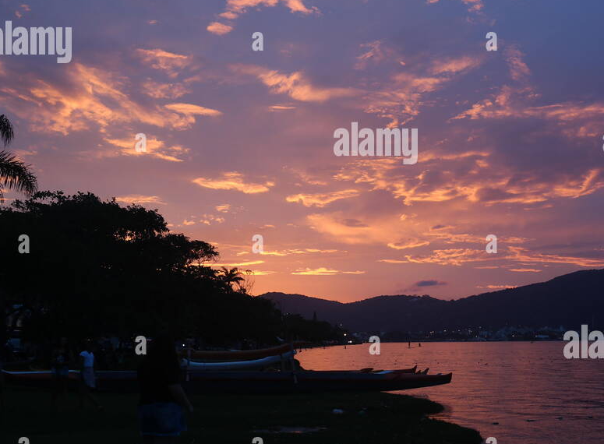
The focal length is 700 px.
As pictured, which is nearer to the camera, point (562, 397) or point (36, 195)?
point (562, 397)

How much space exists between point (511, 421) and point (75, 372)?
21749mm

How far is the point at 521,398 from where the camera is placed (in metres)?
50.8

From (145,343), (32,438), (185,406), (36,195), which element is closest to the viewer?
(185,406)

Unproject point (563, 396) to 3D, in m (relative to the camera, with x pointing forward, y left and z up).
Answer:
(52.02, -19.91, -13.31)

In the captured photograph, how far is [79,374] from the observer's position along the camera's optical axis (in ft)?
89.9

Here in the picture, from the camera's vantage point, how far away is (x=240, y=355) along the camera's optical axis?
50971 millimetres

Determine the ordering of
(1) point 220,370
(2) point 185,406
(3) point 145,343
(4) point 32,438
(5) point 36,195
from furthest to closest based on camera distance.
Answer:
(5) point 36,195, (3) point 145,343, (1) point 220,370, (4) point 32,438, (2) point 185,406

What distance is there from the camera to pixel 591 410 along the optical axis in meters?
41.1

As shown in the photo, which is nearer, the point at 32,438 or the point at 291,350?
the point at 32,438

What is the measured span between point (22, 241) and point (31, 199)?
2025 cm

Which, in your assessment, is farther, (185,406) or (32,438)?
(32,438)

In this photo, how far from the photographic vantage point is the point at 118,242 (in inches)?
2848

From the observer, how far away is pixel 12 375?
40.7 meters

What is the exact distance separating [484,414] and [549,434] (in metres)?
9.15

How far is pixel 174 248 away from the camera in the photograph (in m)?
77.2

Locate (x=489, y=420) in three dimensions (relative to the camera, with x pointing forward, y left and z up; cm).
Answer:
(3601, -978, -1029)

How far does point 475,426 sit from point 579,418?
790cm

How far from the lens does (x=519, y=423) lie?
3452cm

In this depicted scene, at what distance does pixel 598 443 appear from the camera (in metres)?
27.8

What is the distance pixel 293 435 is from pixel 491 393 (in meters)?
37.2

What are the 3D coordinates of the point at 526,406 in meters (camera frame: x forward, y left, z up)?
(44.45, -14.51, -11.89)

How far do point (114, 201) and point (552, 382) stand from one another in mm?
50405
